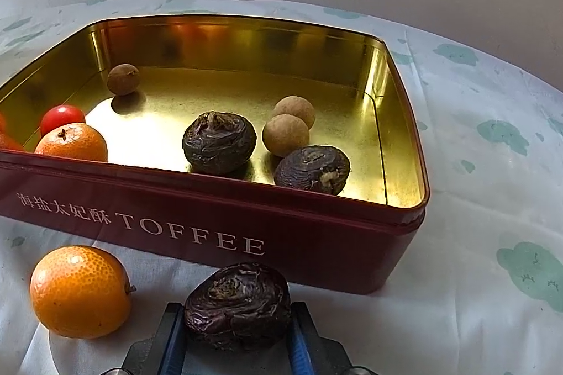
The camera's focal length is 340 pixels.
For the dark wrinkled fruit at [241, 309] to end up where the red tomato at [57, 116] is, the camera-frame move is 11.0 cm to the left, 9.3 cm up and 7.4 cm forward.
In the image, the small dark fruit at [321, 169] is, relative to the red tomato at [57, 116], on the right.
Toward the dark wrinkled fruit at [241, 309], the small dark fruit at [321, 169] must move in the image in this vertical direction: down.
